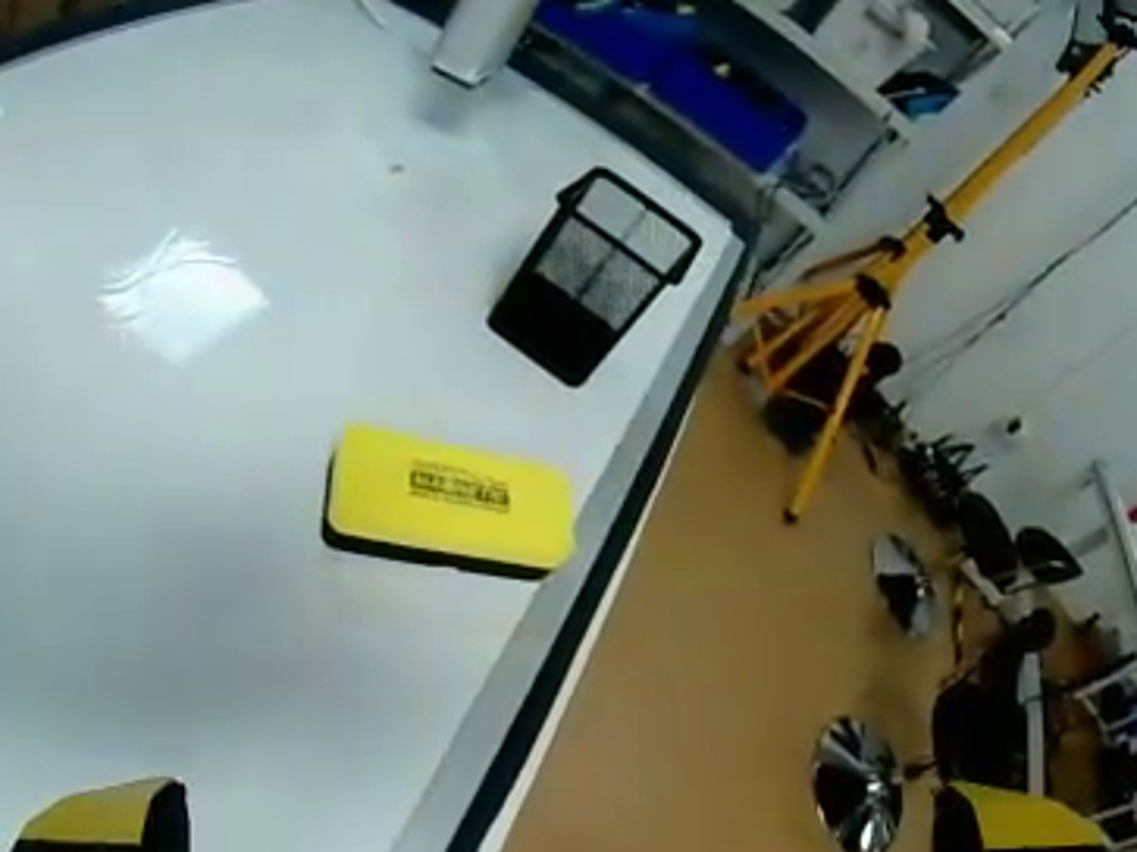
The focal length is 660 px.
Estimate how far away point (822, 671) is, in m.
1.583
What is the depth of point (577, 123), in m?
0.631
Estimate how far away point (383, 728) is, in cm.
24.1
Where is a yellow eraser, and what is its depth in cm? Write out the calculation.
Location: (408, 496)
Opposite edges: (330, 483), (571, 526)
Size in pixels = sqrt((571 - 330)^2 + (526 - 483)^2) = 245 px
True size ≈ 10.9 cm
Distance = focal length * true size / size in pixels = 660 * 10.9 / 245 = 29.4 cm
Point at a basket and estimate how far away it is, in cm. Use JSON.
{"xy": [612, 245], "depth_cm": 32.1}
